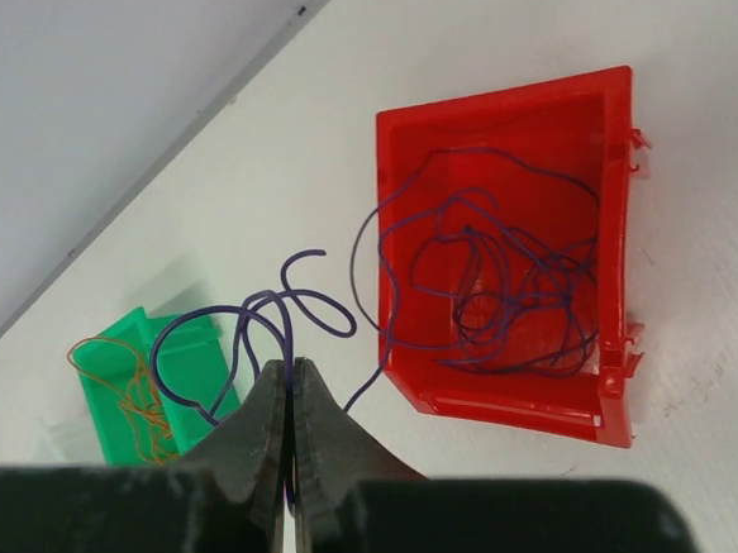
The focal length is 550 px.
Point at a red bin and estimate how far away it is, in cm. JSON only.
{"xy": [614, 248], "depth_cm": 23.2}
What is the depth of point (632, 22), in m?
0.281
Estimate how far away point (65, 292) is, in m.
0.653
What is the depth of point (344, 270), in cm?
40.7
